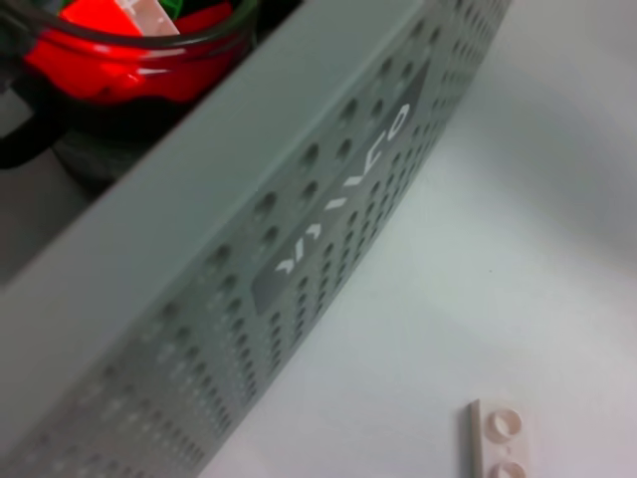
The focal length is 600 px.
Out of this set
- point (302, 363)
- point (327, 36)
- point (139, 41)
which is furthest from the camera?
point (302, 363)

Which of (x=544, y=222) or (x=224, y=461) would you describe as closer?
(x=224, y=461)

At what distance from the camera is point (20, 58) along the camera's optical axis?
15.0 cm

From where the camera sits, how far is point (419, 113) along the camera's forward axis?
142mm

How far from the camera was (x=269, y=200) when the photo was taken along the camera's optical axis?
8.3 centimetres

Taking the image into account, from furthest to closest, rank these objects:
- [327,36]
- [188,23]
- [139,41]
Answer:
[188,23], [139,41], [327,36]

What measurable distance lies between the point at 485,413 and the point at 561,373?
3.4 cm

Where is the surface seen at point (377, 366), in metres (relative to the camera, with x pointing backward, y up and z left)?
(-0.208, -0.042, -0.022)

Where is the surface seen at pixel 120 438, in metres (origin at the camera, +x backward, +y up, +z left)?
(-0.092, -0.029, 0.029)

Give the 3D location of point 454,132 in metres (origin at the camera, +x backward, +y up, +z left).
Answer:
(-0.247, 0.045, -0.058)

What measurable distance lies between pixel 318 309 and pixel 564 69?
166mm

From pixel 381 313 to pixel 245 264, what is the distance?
131 millimetres

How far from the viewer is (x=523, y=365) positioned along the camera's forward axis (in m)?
0.21

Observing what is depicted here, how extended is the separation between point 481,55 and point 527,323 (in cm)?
9.8

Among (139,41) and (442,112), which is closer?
(139,41)

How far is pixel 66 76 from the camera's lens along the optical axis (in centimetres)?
15.0

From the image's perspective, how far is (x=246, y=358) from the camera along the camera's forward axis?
131 mm

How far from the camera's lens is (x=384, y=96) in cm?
10.4

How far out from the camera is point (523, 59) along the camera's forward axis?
26.4 centimetres

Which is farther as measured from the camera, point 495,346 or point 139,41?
point 495,346

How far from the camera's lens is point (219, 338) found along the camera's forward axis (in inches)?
4.08

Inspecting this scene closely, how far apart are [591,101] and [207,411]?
211mm

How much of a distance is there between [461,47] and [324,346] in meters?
0.11
